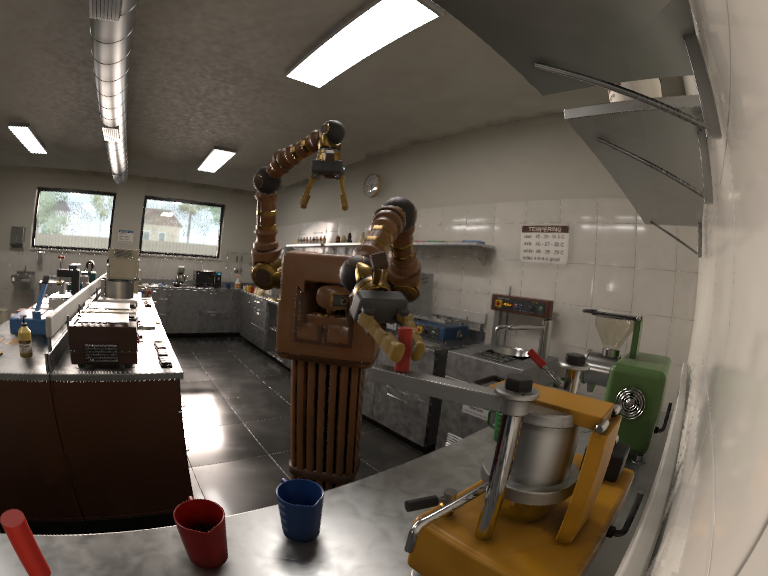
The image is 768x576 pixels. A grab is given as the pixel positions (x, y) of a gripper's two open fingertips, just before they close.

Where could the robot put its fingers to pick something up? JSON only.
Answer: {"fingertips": [[180, 543], [231, 535]]}

